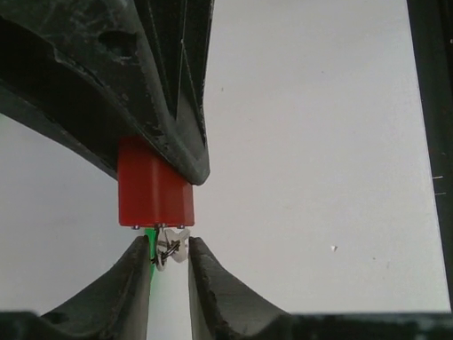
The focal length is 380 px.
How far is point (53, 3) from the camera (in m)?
0.063
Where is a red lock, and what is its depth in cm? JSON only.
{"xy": [155, 198], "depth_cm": 12.5}
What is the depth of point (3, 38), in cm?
9.2
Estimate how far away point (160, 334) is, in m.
0.346
